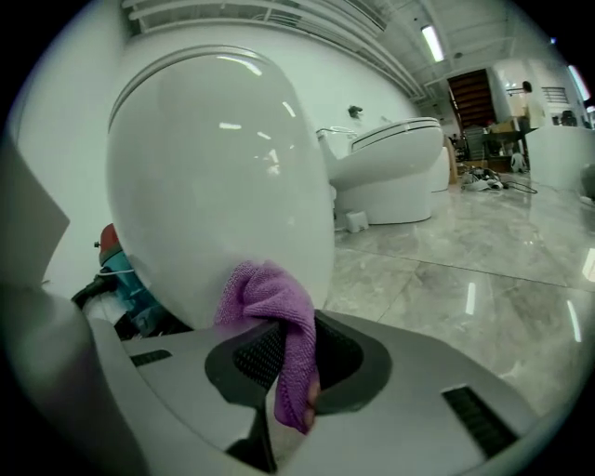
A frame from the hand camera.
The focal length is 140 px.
From where this photo was taken, how far away is pixel (350, 200)? [inches] Tell me briefly.
Close to 31.7 inches.
Need depth of pixel (331, 112) from the camera. [inches] Tell me briefly.
Around 43.4 inches.
Can you estimate how far pixel (385, 264) is from pixel (396, 222)? [inches] Tell me briefly.
Looks like 15.9 inches.
Camera-wise, pixel (408, 131) or pixel (344, 292), which is closer? Answer in a sentence.
That would be pixel (344, 292).
Tell me how far into the scene pixel (396, 222) sits, measured from the camera. [inches] Tell me briefly.
Depth: 24.7 inches.
How far back from the lens is pixel (385, 264)? [inches] Tell me briefly.
Approximately 13.9 inches.
Can you tell how far pixel (317, 329) is from the camera? [inches] Answer in a sentence.
The camera is 3.4 inches from pixel (317, 329).
